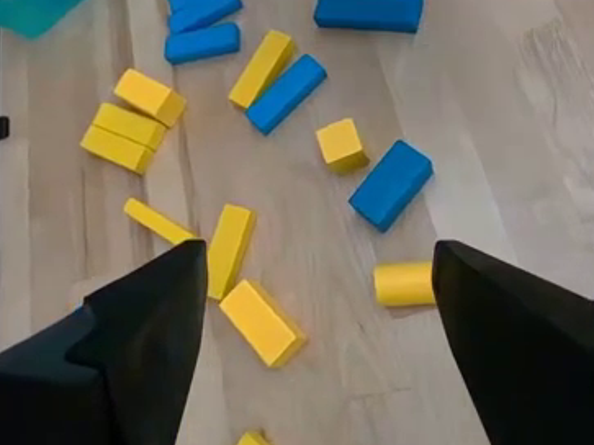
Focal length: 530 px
Prompt: The blue block near <400, 174> closer than 22 in to the fingertips? True or false?
Response: true

Prompt: Which direction and how far sideways to align the fingertips with the short yellow block near <146, 94>? Give it in inches.
Response: left by 5.2 in

Prompt: By how much should the gripper move forward to bring its tips level with the short yellow block near <146, 94>? Give it in inches.
Response: 15.2 in

